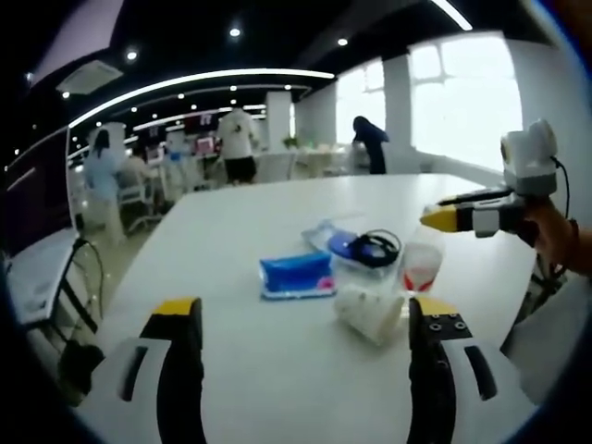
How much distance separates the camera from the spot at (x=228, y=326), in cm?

24.2

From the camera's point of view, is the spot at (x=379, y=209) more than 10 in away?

Yep.

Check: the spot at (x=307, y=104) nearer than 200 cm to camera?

Nope.

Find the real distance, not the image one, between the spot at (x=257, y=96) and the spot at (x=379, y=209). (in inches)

243.2

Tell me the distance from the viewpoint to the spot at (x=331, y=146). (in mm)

3628

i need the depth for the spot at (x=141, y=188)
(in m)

1.974

